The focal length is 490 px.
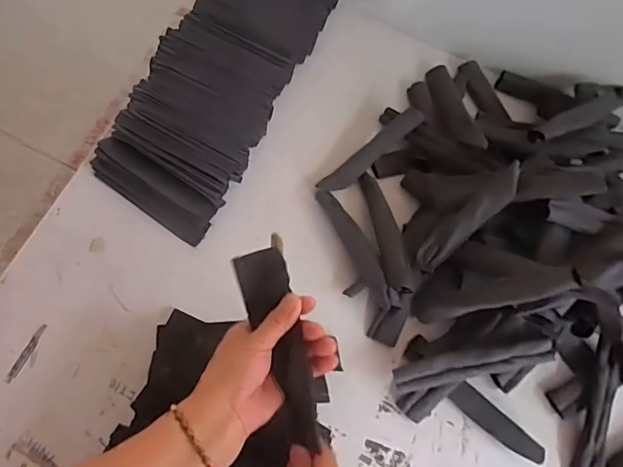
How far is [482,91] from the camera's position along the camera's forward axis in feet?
2.697

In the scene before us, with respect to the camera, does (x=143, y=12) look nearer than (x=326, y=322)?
No

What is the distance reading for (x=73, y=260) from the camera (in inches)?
25.14

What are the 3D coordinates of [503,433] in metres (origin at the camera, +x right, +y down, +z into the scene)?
(0.233, 0.248, 0.702)

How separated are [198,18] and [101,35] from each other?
1828mm

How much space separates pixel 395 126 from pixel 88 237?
0.481m

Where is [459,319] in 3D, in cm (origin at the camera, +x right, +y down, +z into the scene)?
(18.5, 10.9, 70.0)

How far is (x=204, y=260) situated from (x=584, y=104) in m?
0.598

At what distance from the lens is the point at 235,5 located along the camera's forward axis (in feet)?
2.511

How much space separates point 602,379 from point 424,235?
280mm

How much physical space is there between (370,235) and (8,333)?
50.6 centimetres

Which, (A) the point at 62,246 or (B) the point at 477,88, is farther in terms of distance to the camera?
(B) the point at 477,88

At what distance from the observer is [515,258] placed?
2.179 ft

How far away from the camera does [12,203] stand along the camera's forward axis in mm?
1939

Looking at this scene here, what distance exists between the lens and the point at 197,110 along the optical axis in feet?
2.333

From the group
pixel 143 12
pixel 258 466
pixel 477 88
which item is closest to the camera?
pixel 258 466

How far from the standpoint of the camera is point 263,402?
1.469 ft

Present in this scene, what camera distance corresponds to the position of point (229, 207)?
715mm

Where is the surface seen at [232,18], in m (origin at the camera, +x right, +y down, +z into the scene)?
(-0.129, -0.353, 0.764)

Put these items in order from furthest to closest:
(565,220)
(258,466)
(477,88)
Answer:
(477,88), (565,220), (258,466)

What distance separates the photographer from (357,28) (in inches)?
32.66

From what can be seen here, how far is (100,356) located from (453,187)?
52.3cm
